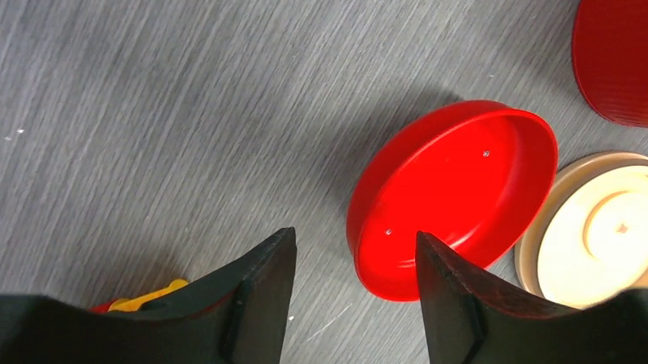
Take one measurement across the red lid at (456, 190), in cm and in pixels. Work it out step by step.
Physical size ≈ 10.5 cm
Edges: (349, 242), (556, 143)
Size in pixels = sqrt((556 - 349)^2 + (242 - 143)^2) = 229 px
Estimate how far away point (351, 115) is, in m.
0.189
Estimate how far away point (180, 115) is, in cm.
17.5
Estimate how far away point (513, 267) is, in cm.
23.7
